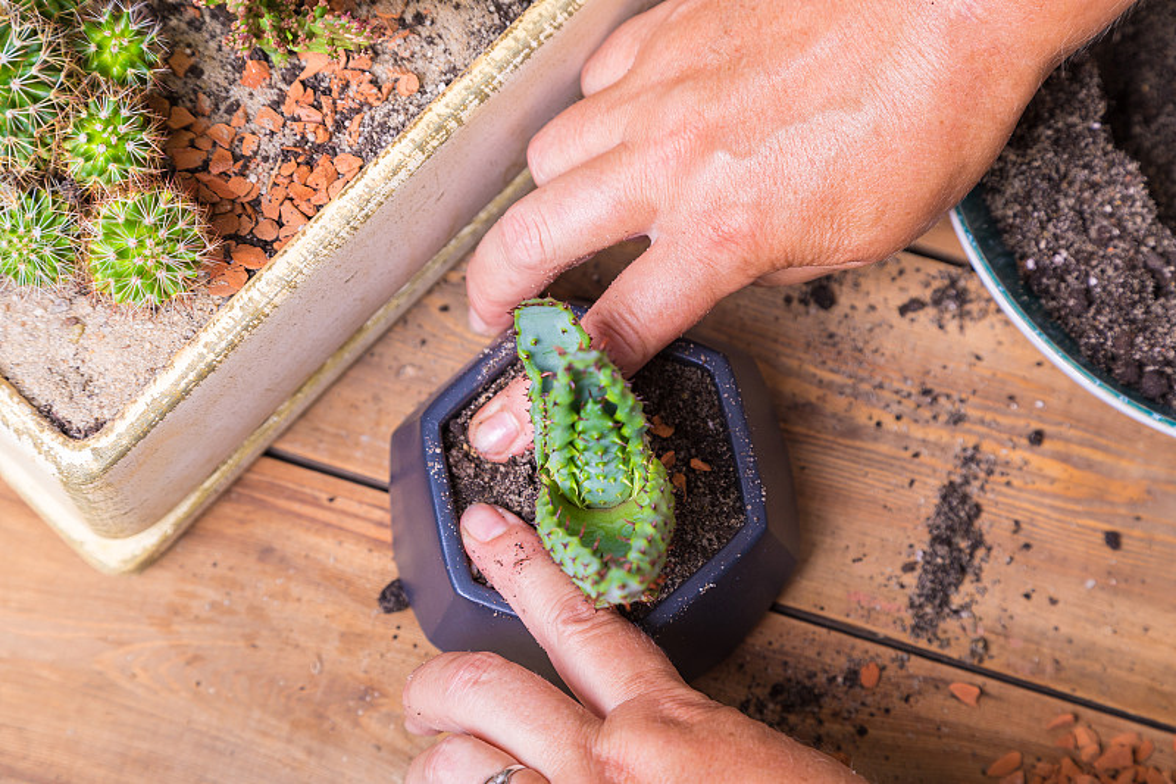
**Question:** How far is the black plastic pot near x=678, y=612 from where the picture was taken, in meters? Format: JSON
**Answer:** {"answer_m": 0.348}

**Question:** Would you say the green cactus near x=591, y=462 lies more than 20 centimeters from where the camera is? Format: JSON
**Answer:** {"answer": true}

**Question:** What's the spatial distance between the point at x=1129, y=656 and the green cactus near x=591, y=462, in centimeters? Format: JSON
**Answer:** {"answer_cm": 21.7}

